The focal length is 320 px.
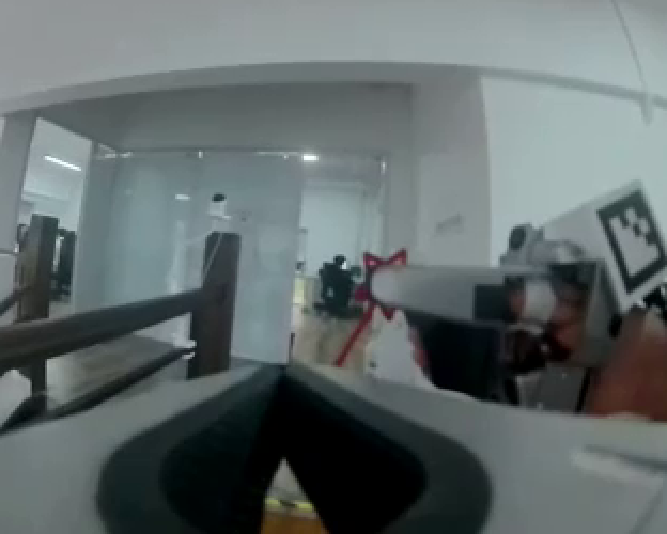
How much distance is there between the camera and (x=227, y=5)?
1.44 m

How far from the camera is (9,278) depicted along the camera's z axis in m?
1.56

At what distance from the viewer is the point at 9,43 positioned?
4.922 ft

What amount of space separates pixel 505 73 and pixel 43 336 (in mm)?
2115

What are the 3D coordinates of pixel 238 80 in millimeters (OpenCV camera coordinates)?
(-525, -1083, 1601)

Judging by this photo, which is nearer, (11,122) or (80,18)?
(80,18)

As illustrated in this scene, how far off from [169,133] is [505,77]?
12.141ft

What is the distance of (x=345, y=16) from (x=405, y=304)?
71.81 inches

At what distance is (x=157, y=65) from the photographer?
4.798ft

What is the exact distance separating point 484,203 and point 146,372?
1652 millimetres

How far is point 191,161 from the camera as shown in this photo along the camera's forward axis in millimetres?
3643

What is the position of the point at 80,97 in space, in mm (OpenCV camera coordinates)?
(-1814, -1195, 1656)

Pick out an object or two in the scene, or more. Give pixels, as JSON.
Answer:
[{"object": "red star", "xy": [373, 263]}]

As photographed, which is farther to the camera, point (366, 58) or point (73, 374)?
point (73, 374)

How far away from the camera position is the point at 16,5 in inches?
58.48

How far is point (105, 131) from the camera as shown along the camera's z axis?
3220mm

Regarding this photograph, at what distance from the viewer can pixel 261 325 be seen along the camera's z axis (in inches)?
144.47

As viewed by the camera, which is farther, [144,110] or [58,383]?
[144,110]
